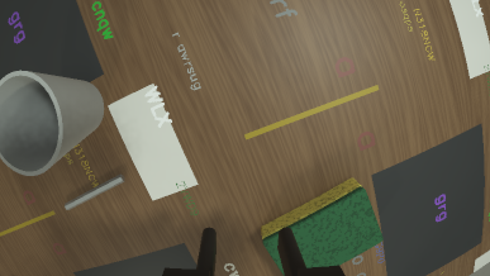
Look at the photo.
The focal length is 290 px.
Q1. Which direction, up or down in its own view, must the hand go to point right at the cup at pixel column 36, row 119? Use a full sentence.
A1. In image space, the end effector points at the cup at pixel column 36, row 119 after moving up.

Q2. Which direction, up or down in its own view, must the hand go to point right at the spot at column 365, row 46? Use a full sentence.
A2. In image space, the end effector points at the spot at column 365, row 46 after moving up.

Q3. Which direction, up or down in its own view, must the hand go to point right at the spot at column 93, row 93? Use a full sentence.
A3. In image space, the end effector points at the spot at column 93, row 93 after moving up.

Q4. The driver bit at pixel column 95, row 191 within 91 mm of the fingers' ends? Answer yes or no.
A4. No.

